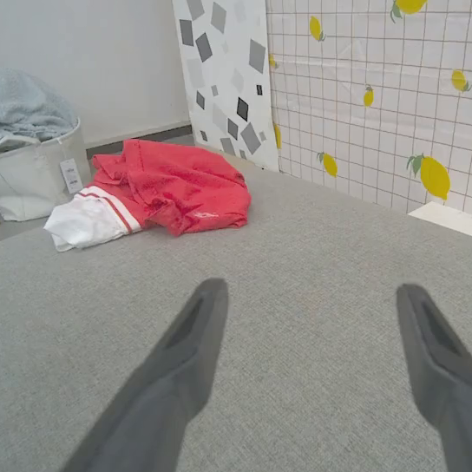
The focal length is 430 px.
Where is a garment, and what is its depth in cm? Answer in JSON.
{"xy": [170, 186], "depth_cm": 46.8}
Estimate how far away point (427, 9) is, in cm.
84.1
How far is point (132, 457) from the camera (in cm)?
6.8
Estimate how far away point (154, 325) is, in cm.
31.8
